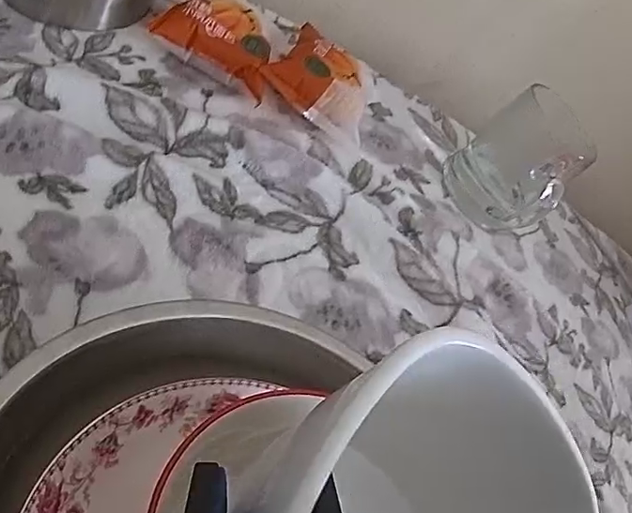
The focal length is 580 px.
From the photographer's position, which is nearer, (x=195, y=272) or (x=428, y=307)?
(x=195, y=272)

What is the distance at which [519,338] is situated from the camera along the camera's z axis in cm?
43.4

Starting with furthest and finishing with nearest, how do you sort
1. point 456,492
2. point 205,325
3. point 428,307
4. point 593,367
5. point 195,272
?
1. point 593,367
2. point 428,307
3. point 195,272
4. point 205,325
5. point 456,492

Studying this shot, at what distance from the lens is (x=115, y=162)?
0.311 m

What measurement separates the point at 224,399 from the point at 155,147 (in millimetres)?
184

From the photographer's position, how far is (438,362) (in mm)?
139

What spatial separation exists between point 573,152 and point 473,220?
4.19 inches

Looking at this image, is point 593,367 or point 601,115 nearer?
point 593,367

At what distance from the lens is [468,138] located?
1.841 feet

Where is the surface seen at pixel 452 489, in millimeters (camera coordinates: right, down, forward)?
(44, 71, 166)

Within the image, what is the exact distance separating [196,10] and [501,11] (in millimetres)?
303

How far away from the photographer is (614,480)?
418 mm

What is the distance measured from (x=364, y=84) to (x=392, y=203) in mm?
95

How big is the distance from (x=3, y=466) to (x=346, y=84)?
0.344m

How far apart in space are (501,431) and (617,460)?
14.67 inches

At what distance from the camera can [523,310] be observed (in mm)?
454

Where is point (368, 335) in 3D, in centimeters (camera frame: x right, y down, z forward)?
(3.3, 4.8, 35.2)

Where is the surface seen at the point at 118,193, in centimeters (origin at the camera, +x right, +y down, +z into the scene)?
(-10.9, -3.7, 30.9)

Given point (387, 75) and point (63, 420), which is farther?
point (387, 75)

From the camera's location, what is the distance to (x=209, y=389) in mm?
216

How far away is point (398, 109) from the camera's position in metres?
0.516

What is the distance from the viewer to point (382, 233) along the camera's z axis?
1.285 feet

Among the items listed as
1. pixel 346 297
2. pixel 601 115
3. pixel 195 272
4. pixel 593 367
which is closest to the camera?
pixel 195 272
